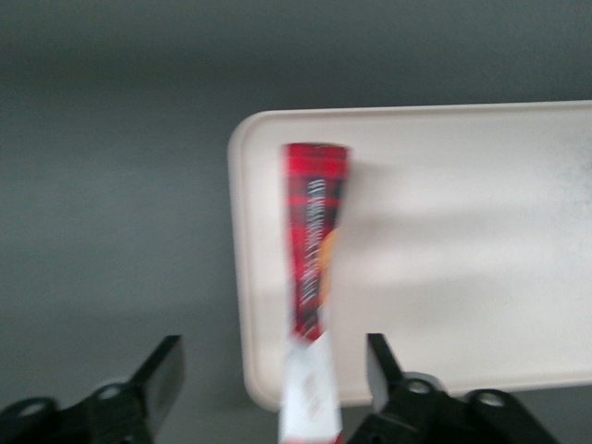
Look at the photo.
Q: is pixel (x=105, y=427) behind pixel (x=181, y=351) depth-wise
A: No
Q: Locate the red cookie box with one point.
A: (x=314, y=240)
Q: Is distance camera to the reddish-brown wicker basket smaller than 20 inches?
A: The camera can't see the reddish-brown wicker basket from here.
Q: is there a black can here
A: No
